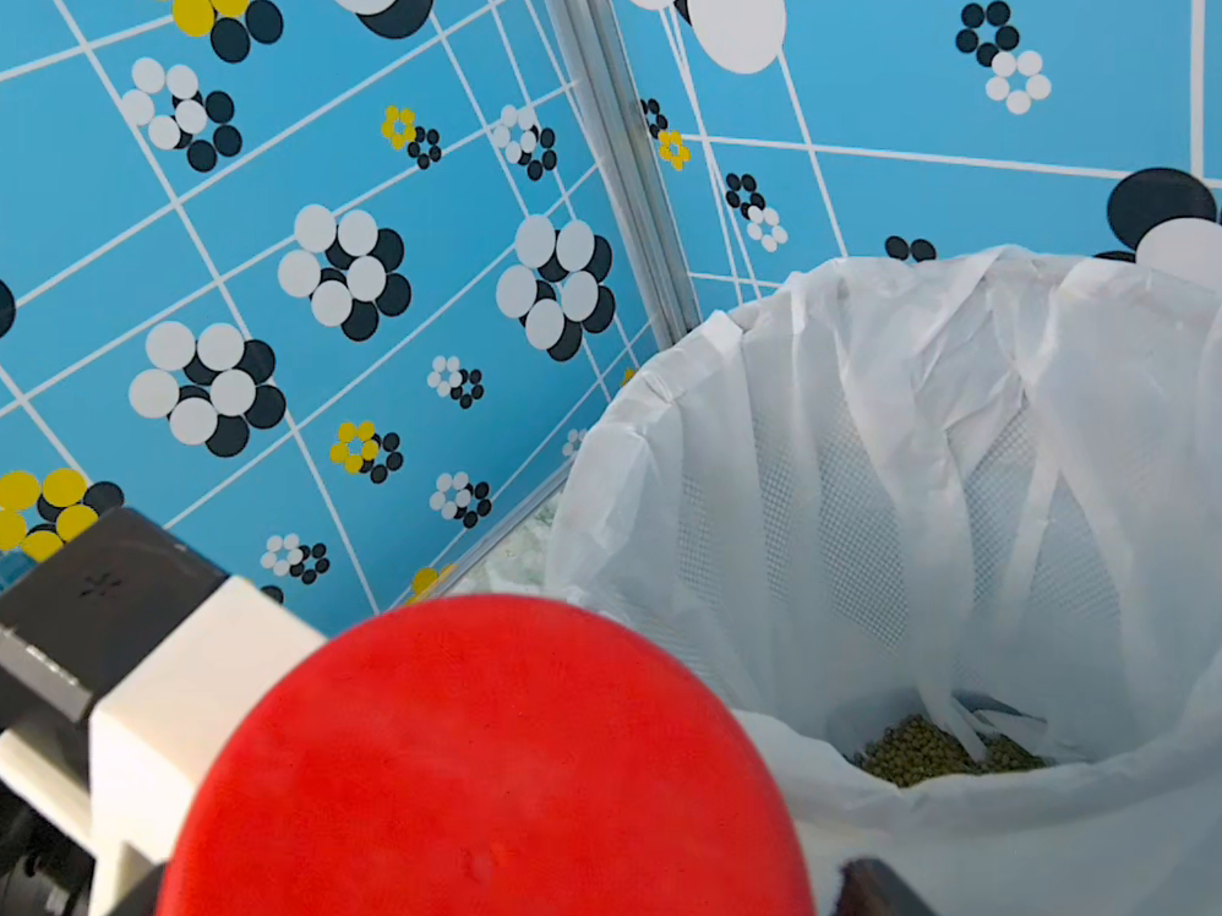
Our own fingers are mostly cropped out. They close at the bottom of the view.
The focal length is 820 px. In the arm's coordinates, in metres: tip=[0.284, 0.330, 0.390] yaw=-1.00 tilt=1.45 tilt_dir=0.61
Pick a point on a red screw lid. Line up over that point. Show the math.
Red screw lid: at (483, 905)
Spot straight below the gripper: (500, 907)
Offset right in the image ≈ 0.006 m, after correcting for the viewing angle (in raw pixels, the point is left of the landing spot)
Offset up in the image ≈ -0.011 m
Image right, in the arm's axes = (cos(yaw), sin(yaw)) = (cos(-1.00), sin(-1.00)) = (0.540, -0.841)
Image up, in the arm's axes = (-sin(yaw), cos(yaw)) = (0.841, 0.540)
Move = offset right · image right + offset up · image up = 0.006 · (0.540, -0.841) + (-0.011) · (0.841, 0.540) = (-0.006, -0.011) m
New position = tip + move = (0.284, 0.330) + (-0.006, -0.011) = (0.278, 0.319) m
Distance to move = √((-0.006)² + (-0.011)²) = 0.013 m
Lined up before the move (within 0.02 m)? 0.013 < 0.02, so yes
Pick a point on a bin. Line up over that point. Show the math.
Bin: at (991, 434)
Spot straight below the gripper: (500, 907)
Offset right in the image ≈ 0.160 m
Offset up in the image ≈ 0.245 m
Image right, in the arm's axes = (cos(yaw), sin(yaw)) = (cos(-1.00), sin(-1.00)) = (0.540, -0.841)
Image up, in the arm's axes = (-sin(yaw), cos(yaw)) = (0.841, 0.540)
Move = offset right · image right + offset up · image up = 0.160 · (0.540, -0.841) + 0.245 · (0.841, 0.540) = (0.292, -0.002) m
New position = tip + move = (0.284, 0.330) + (0.292, -0.002) = (0.576, 0.328) m
Distance to move = √(0.292² + (-0.002)²) = 0.292 m
Lined up before the move (within 0.02 m)? 0.292 ≥ 0.02, so no
